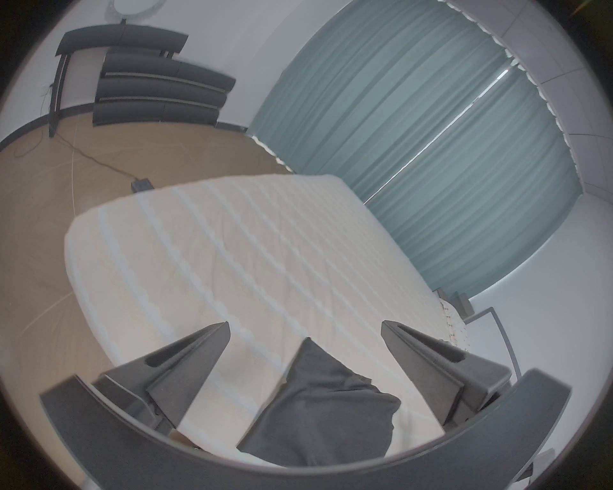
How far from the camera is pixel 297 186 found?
0.65 metres

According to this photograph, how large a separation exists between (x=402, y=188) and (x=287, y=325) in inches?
61.58

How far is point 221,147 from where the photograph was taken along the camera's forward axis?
123.8 centimetres

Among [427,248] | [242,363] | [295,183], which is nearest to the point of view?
[242,363]

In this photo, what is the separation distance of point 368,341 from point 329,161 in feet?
5.21

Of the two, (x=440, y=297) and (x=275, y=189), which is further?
(x=440, y=297)

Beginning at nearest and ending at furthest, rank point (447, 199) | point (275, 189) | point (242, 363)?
point (242, 363) < point (275, 189) < point (447, 199)

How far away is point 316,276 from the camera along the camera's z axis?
15.79 inches

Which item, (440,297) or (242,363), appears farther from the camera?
(440,297)

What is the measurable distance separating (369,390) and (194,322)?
1.155 ft

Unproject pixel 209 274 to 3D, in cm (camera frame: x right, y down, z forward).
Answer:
(-15.1, 4.6, 23.7)

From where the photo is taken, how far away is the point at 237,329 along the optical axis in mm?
216

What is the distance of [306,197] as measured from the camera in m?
0.64

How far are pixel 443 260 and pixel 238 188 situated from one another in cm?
191.6

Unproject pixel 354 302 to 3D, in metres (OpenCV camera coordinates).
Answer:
(0.136, 0.160, 0.439)

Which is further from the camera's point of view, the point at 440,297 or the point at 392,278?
the point at 440,297

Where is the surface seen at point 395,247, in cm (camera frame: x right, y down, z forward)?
(68.0, 1.7, 116.8)

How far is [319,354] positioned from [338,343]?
0.08 m

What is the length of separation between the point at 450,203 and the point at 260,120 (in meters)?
2.22

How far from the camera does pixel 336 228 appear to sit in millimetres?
649

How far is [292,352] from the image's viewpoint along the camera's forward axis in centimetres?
25.1

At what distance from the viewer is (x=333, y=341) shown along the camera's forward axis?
0.32 meters

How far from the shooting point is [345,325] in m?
0.36
